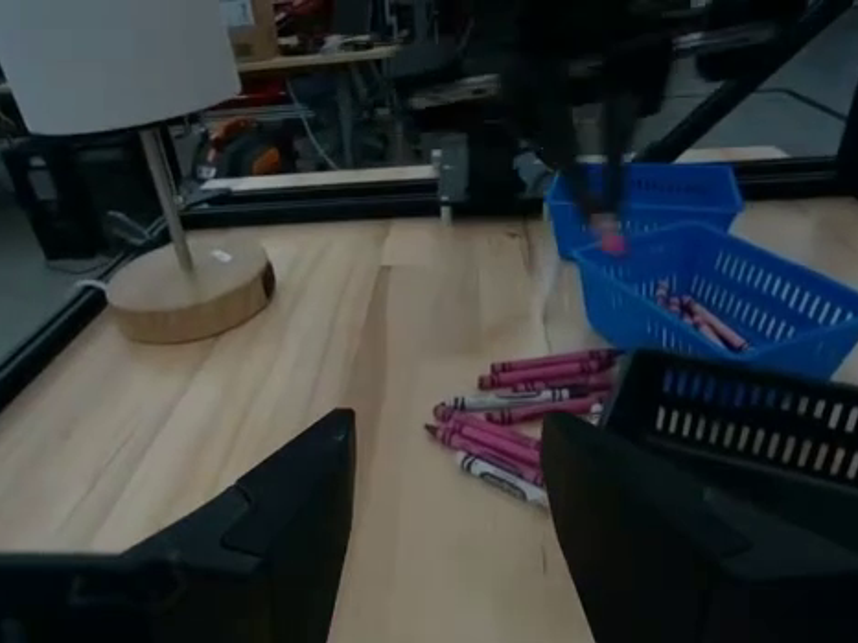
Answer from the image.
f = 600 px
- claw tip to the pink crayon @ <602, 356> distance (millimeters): 315
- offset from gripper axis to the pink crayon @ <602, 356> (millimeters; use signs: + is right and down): 125, 93
